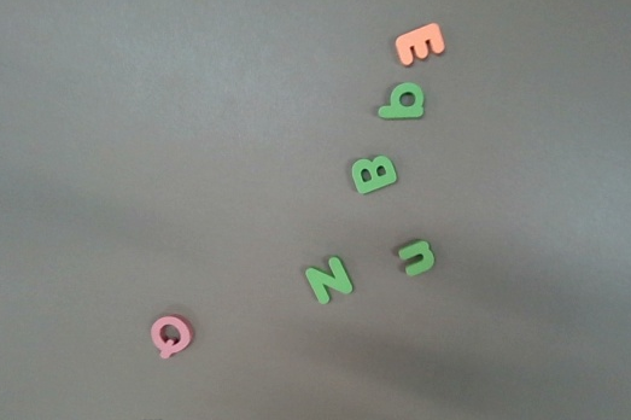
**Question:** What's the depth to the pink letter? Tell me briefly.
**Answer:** Around 39.7 centimeters.

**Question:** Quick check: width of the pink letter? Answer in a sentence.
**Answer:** That'd be about 3.6 centimeters.

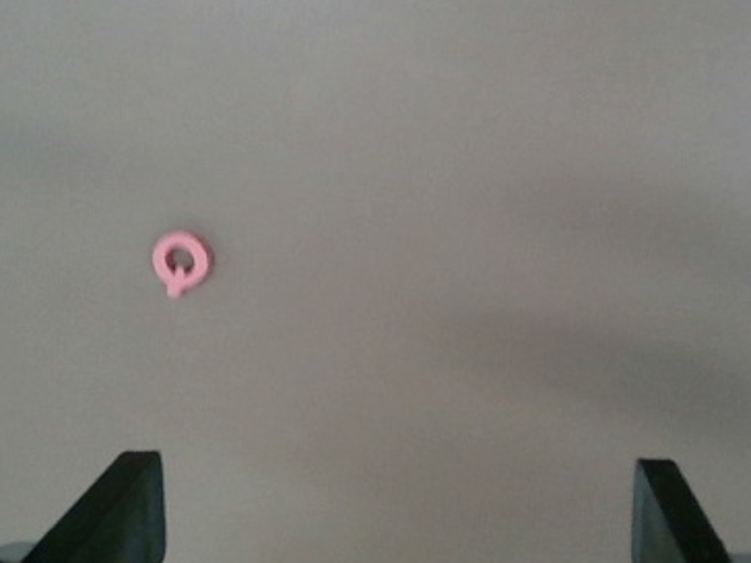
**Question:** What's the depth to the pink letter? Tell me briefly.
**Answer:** Around 47.5 centimeters.

